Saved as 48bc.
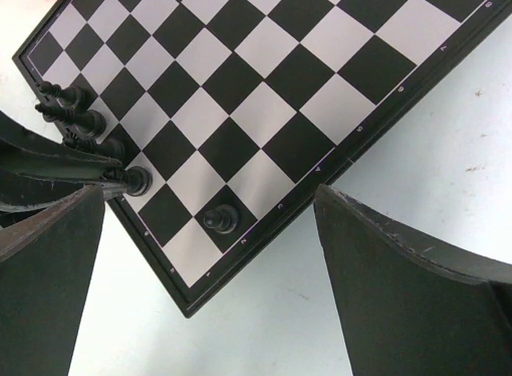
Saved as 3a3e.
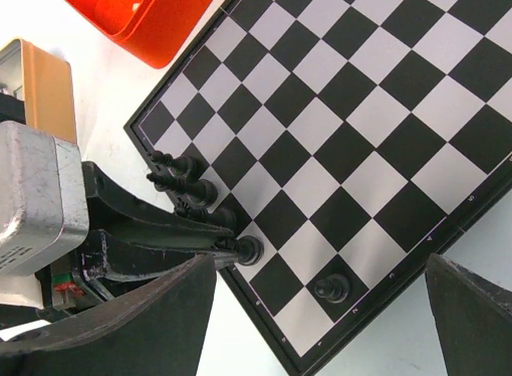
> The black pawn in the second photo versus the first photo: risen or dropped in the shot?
dropped
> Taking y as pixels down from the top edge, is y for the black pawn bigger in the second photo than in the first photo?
yes
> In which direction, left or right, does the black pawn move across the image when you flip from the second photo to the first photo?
left
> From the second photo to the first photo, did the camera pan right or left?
right
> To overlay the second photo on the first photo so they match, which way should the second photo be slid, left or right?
left
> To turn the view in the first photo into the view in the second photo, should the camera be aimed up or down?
up
